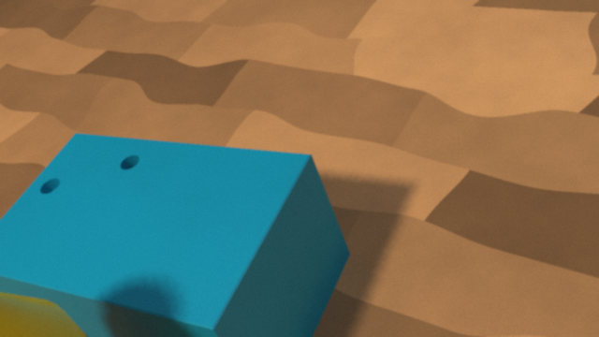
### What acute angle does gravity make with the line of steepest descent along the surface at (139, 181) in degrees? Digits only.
90

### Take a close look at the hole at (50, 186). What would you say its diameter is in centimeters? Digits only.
0.8

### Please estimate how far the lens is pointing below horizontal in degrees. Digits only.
41

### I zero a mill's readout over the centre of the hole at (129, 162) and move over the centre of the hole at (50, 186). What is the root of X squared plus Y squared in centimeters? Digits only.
3.3

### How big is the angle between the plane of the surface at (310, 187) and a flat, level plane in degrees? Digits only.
90

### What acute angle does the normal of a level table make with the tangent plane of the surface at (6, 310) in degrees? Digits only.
28

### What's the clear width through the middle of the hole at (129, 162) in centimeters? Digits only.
0.8

